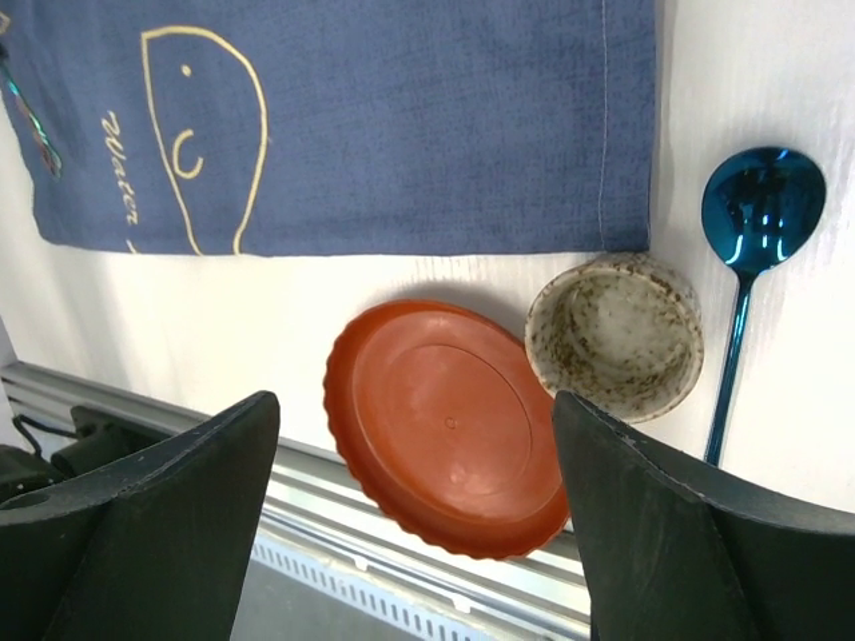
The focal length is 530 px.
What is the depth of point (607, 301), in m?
0.246
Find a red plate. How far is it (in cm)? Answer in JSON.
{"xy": [448, 429], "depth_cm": 33.0}
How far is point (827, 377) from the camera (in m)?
0.214
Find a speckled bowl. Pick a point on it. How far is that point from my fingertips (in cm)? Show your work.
Where the fingertips would meet: at (414, 396), depth ≈ 14.9 cm
Speckled bowl: at (615, 334), depth ≈ 25.0 cm
Ahead = object depth - fingertip depth = 25.0 - 14.9 = 10.1 cm
Right of the fingertips ≈ 9.3 cm
Down from the fingertips ≈ -1.6 cm
Distance = √(ahead² + right² + down²) = √(10.1² + 9.3² + (-1.6)²) = 13.8 cm
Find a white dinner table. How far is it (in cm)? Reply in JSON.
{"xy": [241, 319], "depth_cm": 40.1}
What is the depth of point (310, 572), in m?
0.469
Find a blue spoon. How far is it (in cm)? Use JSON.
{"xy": [762, 207], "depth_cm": 18.7}
